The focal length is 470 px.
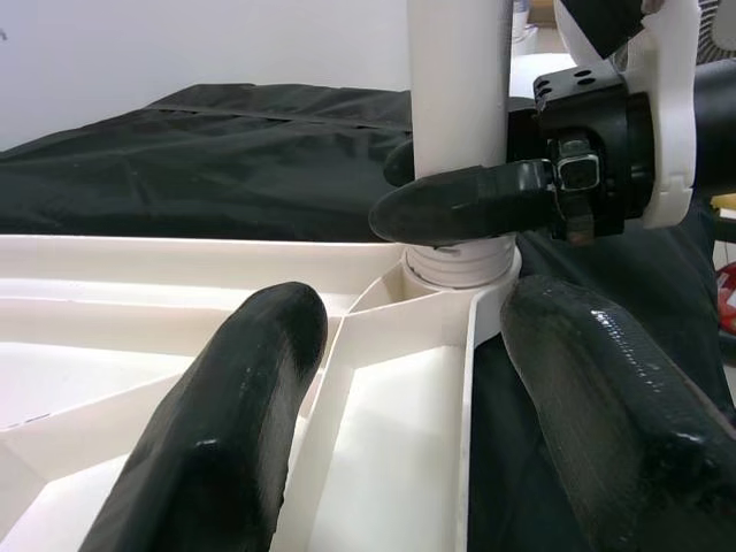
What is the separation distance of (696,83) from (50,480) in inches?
9.87

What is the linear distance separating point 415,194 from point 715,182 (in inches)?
3.67

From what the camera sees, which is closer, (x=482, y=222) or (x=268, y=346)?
(x=268, y=346)

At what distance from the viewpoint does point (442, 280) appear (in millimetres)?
191

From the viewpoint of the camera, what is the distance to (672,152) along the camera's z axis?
0.443 feet

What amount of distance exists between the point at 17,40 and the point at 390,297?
432 mm

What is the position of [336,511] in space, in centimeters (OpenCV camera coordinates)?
(-1.1, 7.4, 14.6)

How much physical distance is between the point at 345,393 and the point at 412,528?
0.185ft

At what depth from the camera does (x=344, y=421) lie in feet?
0.570

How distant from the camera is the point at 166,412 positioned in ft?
0.200

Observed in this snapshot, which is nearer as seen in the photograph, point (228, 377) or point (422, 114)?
point (228, 377)

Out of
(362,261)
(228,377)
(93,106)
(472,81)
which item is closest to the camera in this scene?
(228,377)

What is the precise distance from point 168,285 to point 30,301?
2.45 inches

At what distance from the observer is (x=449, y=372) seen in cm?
18.6

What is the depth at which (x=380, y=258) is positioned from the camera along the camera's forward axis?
227mm

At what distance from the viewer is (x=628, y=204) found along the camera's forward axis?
0.493ft

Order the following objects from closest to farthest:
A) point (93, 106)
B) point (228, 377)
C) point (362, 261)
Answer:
point (228, 377), point (362, 261), point (93, 106)

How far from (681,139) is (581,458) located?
0.109 meters

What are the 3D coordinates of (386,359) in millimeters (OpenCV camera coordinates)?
(6, 35, 194)

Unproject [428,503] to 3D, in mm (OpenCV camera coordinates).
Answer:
(17, 70, 143)

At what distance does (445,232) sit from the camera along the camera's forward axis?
16.3 centimetres

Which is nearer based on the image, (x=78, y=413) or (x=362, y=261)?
(x=78, y=413)

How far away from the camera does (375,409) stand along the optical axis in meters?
0.176
